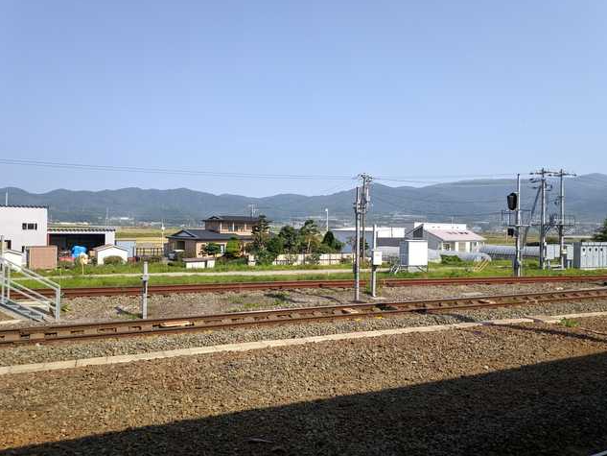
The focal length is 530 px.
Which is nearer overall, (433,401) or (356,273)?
(433,401)

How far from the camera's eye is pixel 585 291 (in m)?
18.3

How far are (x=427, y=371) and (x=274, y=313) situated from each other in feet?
18.3

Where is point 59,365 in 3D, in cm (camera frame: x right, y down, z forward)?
(-411, 231, 892)

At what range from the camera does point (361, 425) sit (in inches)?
238

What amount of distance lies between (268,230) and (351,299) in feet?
115

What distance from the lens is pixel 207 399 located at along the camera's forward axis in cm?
694

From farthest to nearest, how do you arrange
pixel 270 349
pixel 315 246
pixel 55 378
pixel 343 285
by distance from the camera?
1. pixel 315 246
2. pixel 343 285
3. pixel 270 349
4. pixel 55 378

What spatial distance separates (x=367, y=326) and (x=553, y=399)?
563 centimetres

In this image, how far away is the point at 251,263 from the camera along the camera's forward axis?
129 ft

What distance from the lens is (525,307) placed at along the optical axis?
15412 millimetres

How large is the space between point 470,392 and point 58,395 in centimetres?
565

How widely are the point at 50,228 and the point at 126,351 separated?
49.8 m

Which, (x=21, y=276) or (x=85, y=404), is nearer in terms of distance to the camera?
(x=85, y=404)

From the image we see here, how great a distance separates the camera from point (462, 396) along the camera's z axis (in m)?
7.21

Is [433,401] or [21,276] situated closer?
[433,401]

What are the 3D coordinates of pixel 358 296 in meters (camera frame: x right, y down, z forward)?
(1.75, 2.18, 16.88)

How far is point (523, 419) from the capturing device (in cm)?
630

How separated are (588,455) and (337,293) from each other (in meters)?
13.7

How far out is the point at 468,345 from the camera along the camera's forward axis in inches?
410

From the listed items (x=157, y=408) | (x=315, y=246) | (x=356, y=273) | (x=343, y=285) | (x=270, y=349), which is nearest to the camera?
(x=157, y=408)

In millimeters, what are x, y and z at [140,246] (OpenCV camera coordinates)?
(-23271, 2612, 75281)

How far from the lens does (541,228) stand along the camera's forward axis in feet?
120
